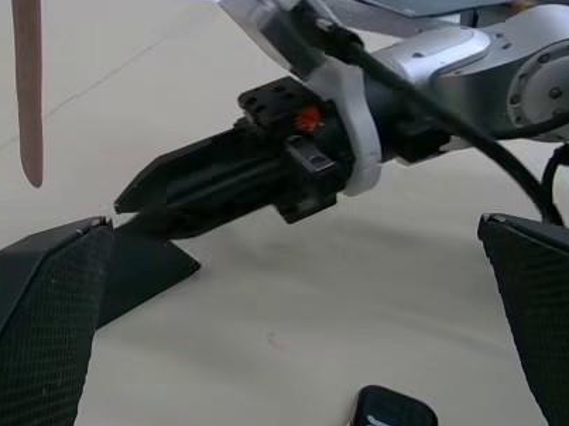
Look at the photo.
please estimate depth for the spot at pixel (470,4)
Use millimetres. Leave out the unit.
900

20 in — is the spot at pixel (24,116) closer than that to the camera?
yes

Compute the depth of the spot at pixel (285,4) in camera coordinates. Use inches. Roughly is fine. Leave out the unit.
8

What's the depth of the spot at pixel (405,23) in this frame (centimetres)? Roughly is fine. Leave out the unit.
84

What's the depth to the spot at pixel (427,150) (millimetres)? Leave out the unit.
272

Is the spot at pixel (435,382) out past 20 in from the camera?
no

